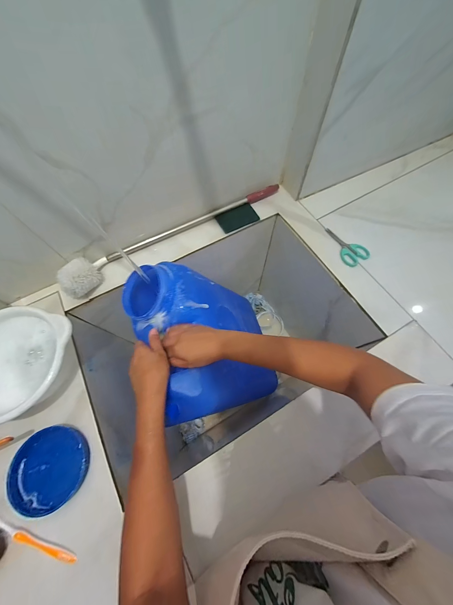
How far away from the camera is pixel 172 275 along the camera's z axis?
1.571ft

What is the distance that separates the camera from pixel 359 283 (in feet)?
1.76

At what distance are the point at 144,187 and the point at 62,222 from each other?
0.18 metres

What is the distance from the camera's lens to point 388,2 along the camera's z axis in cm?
60.9

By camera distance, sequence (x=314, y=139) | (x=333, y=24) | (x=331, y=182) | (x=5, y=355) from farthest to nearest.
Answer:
(x=331, y=182), (x=314, y=139), (x=5, y=355), (x=333, y=24)

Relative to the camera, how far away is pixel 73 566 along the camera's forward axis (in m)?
0.36

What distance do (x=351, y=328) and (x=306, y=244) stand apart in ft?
0.79

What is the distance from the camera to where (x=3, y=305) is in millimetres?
520

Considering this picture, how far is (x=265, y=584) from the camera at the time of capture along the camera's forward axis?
22.4cm

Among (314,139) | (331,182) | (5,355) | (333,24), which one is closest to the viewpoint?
(333,24)

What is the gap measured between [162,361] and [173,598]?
26.1 centimetres

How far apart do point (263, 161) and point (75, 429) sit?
0.72 meters

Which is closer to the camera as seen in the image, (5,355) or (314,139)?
(5,355)

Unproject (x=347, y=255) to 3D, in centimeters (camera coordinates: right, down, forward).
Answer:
(29.3, -11.3, 56.2)

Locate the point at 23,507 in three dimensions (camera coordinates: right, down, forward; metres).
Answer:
(-0.329, 0.333, 0.376)

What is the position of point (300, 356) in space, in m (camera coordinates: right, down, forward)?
(0.108, 0.079, 0.337)

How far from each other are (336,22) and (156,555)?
76.4 cm

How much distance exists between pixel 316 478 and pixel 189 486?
0.714ft

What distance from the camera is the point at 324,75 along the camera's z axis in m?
0.41

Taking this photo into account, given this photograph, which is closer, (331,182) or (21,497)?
(21,497)

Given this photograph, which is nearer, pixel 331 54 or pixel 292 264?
pixel 331 54

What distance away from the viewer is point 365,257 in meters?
0.56

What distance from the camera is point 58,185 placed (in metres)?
0.41
